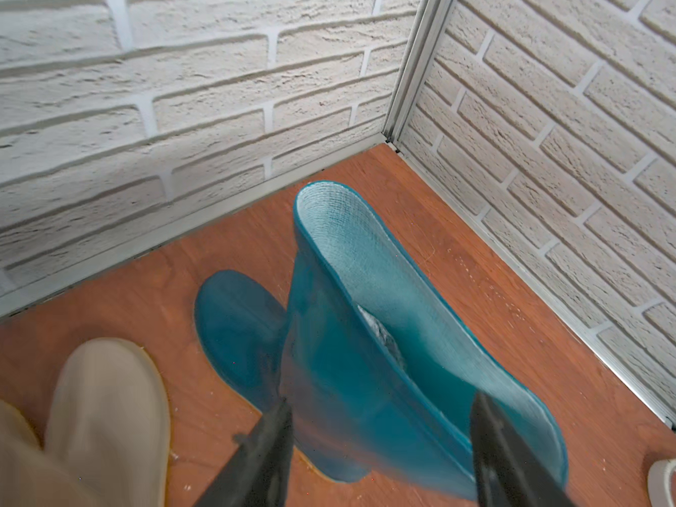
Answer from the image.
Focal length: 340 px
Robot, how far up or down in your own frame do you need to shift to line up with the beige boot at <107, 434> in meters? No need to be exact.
Down by 0.21m.

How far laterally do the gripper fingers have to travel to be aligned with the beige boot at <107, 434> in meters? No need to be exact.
Left by 0.25m.

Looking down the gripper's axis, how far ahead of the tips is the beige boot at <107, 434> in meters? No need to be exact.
0.12m.

